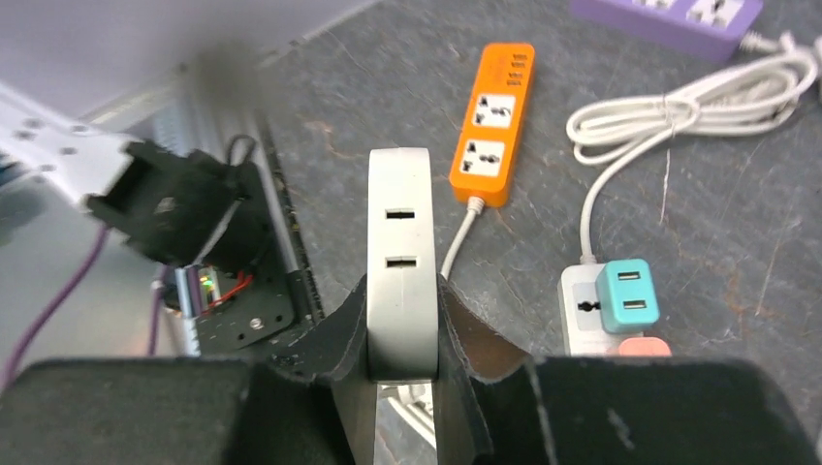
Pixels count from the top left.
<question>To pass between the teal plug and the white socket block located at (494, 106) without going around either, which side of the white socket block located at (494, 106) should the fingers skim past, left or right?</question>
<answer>Right.</answer>
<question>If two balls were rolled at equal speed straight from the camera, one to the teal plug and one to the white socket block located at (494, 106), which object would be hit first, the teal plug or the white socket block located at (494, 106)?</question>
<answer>The teal plug.</answer>
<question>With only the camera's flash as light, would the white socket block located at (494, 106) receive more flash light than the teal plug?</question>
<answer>No.</answer>
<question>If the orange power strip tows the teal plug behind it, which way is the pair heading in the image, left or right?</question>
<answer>Left.</answer>
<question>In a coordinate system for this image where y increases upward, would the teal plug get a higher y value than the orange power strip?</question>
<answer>No.</answer>
